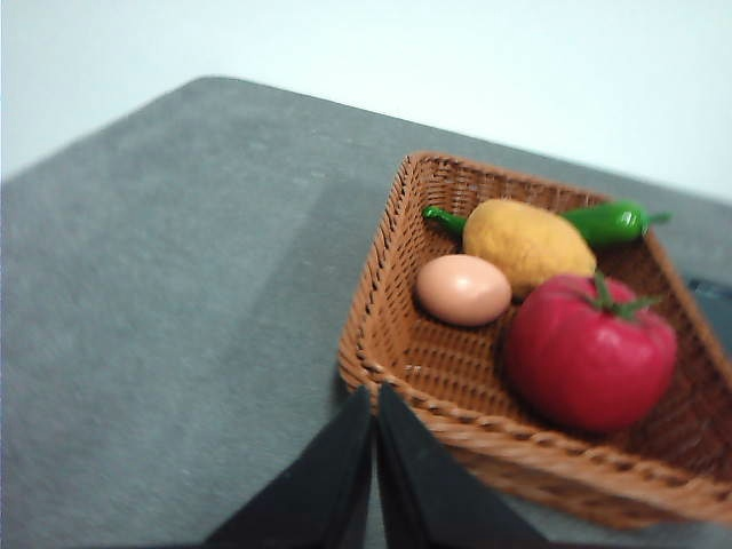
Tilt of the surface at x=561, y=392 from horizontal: 90 degrees
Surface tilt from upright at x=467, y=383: 87 degrees
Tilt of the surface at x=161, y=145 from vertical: 90 degrees
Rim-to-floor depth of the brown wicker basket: 0.052 m
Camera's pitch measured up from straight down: 57 degrees
